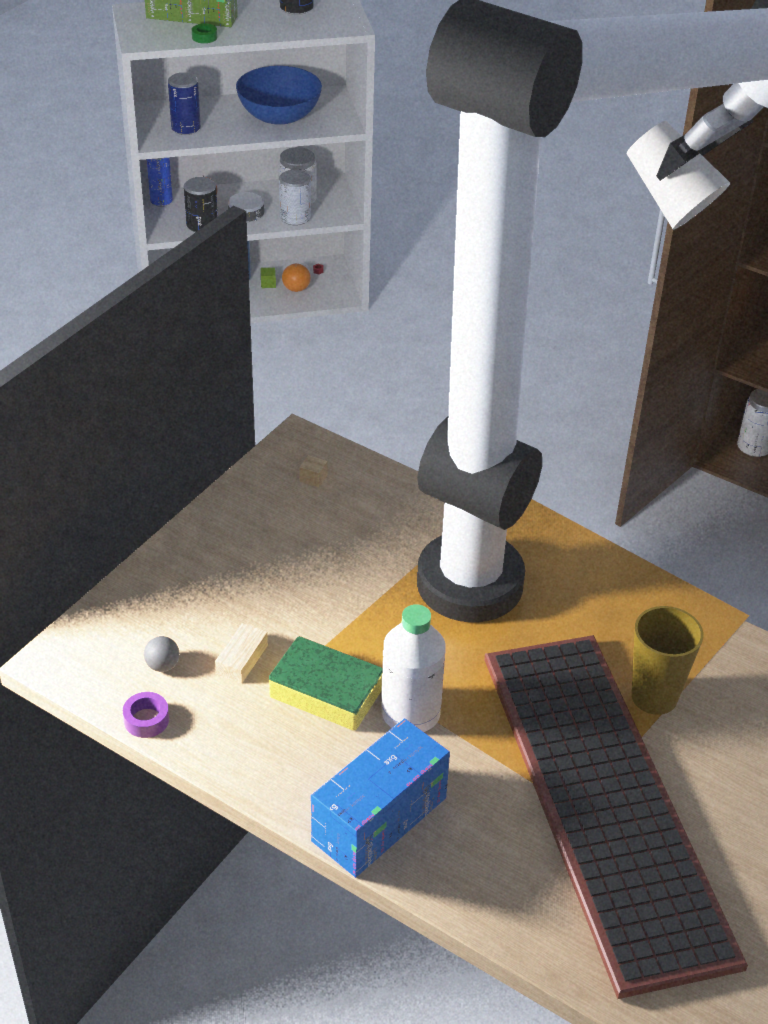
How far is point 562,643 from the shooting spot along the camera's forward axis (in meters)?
1.780

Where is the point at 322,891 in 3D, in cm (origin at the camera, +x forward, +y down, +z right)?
(264.7, 64.0, -10.4)

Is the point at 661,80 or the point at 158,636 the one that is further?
the point at 158,636

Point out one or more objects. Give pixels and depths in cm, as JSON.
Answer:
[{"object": "keyboard", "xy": [613, 820], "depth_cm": 160.0}, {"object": "bottle", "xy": [413, 670], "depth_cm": 162.6}]

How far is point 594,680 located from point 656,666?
9.6 cm

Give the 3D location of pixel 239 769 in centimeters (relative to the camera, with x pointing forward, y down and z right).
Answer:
(165.6, 27.2, -15.2)

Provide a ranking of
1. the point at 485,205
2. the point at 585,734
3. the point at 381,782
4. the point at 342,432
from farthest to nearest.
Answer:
the point at 342,432 → the point at 585,734 → the point at 381,782 → the point at 485,205

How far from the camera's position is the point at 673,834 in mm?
1589

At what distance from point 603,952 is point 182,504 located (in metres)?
0.877

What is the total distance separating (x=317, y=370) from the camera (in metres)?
3.688

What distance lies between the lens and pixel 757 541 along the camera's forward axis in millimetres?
3301

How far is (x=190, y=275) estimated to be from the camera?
1.890m

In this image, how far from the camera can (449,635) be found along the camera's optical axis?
180.4 cm

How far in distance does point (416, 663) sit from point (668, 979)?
396 mm

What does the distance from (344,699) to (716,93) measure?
4.889ft

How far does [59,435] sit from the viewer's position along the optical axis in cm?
179.6

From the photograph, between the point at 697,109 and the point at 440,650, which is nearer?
the point at 440,650

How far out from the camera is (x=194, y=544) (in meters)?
1.903
